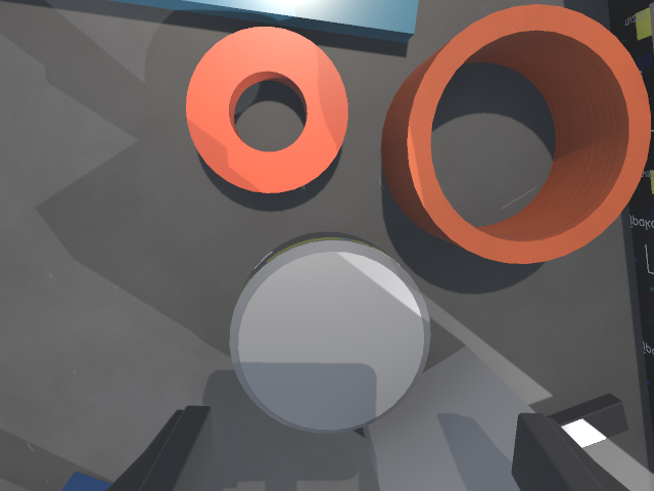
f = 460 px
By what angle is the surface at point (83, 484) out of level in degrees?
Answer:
90
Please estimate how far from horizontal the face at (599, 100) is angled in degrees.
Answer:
90
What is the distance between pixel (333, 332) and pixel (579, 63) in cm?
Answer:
14.3
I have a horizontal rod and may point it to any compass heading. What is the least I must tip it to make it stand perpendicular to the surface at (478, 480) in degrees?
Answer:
0
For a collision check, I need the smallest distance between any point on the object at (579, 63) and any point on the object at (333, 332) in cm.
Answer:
2.0
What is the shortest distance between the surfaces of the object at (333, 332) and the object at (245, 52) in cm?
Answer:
2.2
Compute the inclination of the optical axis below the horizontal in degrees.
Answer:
80
